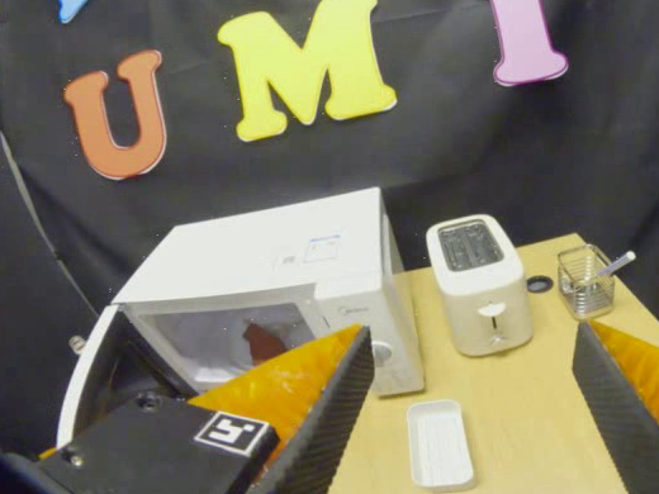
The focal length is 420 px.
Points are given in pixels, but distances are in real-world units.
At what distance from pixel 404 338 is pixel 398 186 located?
47.9 cm

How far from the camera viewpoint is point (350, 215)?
0.608 meters

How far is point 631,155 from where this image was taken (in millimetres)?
751

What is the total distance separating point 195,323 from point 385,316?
1.308 ft

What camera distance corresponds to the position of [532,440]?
427 mm

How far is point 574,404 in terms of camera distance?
444mm

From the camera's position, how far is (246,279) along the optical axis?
1.696 ft

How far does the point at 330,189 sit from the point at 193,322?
1.462ft

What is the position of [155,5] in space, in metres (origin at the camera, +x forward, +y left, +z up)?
(0.719, 0.458, 0.568)

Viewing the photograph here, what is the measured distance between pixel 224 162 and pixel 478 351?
689 millimetres

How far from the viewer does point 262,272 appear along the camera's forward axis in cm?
51.9

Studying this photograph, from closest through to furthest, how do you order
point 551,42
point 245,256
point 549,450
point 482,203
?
point 549,450 < point 245,256 < point 551,42 < point 482,203

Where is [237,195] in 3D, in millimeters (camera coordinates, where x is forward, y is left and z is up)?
(936, 220, 126)

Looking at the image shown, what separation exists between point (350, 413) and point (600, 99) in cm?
93.8

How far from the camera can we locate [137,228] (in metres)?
1.000

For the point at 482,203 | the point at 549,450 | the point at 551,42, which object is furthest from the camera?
the point at 482,203

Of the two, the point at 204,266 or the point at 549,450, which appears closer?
the point at 549,450

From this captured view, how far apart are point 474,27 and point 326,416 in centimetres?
85.2

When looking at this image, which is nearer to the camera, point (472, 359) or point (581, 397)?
point (581, 397)

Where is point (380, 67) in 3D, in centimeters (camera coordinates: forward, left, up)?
(76.7, -9.1, 42.1)

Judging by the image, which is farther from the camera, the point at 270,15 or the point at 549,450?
the point at 270,15

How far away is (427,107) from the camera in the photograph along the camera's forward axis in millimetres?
783

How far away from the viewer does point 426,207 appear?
893mm
